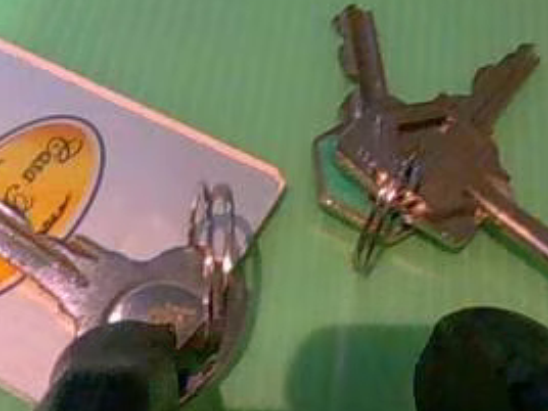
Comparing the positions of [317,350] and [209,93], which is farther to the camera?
[209,93]

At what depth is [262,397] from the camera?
0.398 ft

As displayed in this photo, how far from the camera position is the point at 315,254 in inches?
5.37

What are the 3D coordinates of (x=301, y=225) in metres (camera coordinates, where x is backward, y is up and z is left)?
(-0.139, -0.004, -0.005)

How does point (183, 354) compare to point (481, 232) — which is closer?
point (183, 354)

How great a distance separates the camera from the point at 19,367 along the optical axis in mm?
114

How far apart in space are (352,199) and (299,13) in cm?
4.8

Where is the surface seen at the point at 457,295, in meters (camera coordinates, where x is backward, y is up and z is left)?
(-0.135, -0.015, -0.030)

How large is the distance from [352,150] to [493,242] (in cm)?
2.9

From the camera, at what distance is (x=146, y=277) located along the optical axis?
0.402 ft

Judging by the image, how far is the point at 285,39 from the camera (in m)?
0.163

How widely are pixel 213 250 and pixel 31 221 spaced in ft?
0.094

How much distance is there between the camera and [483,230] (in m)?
0.143

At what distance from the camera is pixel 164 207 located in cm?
13.2

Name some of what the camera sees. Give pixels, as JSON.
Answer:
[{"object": "split ring", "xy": [373, 230]}]

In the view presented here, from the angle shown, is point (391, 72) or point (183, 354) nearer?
point (183, 354)

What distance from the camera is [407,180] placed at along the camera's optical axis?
136 mm
